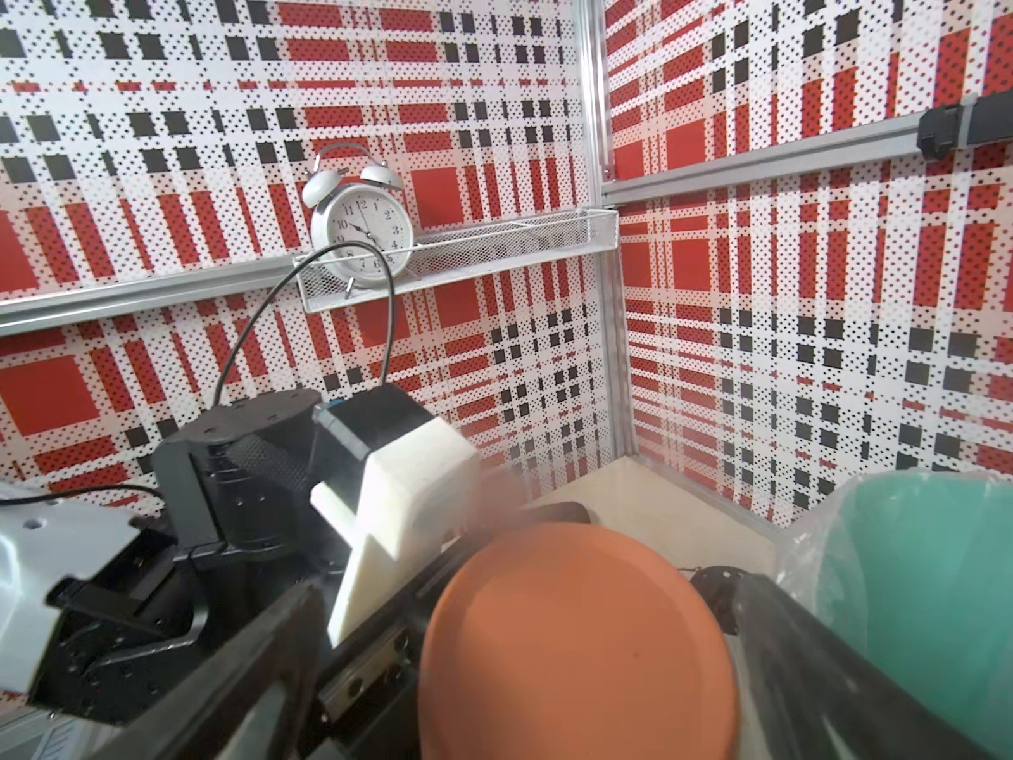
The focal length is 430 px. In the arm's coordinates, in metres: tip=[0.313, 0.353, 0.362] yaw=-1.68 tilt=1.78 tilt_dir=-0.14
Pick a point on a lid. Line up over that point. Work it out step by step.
Lid: pixel (578, 645)
Spot straight below the gripper: (542, 719)
Offset right in the picture: about 0.011 m
Offset up in the picture: about 0.018 m
Picture right, in the arm's axes = (cos(yaw), sin(yaw)) = (cos(-1.68), sin(-1.68)) = (-0.109, -0.994)
Picture up, in the arm's axes = (-sin(yaw), cos(yaw)) = (0.994, -0.109)
Move = offset right * picture right + offset up * picture up = 0.011 * (-0.109, -0.994) + 0.018 * (0.994, -0.109) = (0.017, -0.013) m
Target = tip + move = (0.313, 0.353) + (0.017, -0.013) = (0.330, 0.340) m
Distance to move = sqrt(0.017^2 + (-0.013)^2) = 0.021 m
Lined up to begin with (within 0.02 m)? 0.021 >= 0.02, so no
